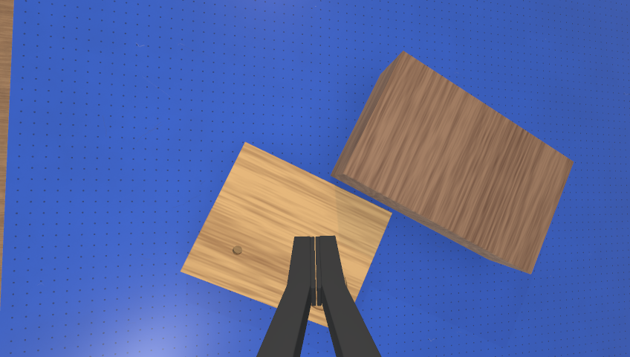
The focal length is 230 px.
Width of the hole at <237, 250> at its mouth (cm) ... 0.7 centimetres
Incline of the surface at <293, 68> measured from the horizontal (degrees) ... 0°
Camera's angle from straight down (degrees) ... 10°
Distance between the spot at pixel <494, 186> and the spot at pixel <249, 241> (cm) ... 20.6 centimetres
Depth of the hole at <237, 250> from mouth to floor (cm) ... 0.5 centimetres
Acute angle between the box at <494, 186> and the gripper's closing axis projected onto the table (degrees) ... 29°
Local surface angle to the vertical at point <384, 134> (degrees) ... 90°
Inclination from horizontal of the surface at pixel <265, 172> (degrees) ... 0°
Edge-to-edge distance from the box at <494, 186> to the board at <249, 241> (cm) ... 0.5 centimetres
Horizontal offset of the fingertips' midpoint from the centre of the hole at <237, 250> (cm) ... 5.4 centimetres
